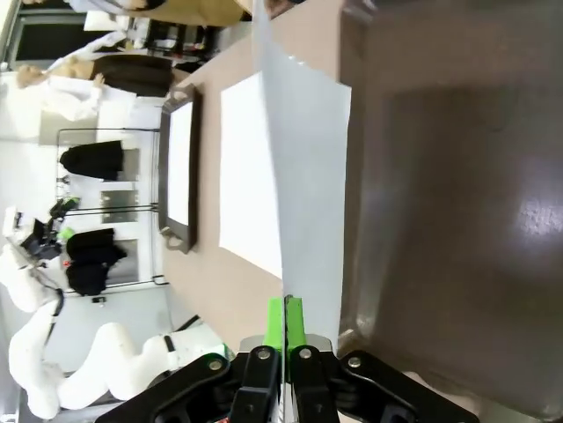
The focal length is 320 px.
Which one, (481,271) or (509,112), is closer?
(509,112)

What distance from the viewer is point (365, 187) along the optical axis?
0.985 ft

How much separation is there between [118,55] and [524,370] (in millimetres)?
2529

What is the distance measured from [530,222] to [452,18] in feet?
0.584

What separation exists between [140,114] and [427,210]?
15.255 feet

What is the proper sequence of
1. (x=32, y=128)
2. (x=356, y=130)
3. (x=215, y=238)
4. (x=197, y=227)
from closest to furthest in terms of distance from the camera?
(x=356, y=130)
(x=215, y=238)
(x=197, y=227)
(x=32, y=128)

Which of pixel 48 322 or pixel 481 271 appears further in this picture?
pixel 48 322

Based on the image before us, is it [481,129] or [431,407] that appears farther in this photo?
[481,129]

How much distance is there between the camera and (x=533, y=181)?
169mm

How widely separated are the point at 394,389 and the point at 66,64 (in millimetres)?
2471

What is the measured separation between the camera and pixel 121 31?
2059 mm

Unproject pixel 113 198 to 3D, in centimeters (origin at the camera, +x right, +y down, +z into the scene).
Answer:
(-250.1, -34.6, 419.4)

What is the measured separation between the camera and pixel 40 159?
3.412 meters

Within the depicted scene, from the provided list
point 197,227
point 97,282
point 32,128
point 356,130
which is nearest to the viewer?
point 356,130

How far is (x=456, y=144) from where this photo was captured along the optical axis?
0.219 meters

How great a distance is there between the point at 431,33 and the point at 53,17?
5.588 m

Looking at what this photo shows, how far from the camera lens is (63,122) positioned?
3510 millimetres

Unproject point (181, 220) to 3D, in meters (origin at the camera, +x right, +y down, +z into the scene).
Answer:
(-0.254, -0.004, 0.767)

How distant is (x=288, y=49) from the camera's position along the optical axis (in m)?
0.397

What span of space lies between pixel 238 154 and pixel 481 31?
41.3 centimetres

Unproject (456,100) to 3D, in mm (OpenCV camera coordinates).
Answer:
(140, -97, 213)

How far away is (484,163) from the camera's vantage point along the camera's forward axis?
0.659 feet

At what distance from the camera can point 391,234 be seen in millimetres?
278
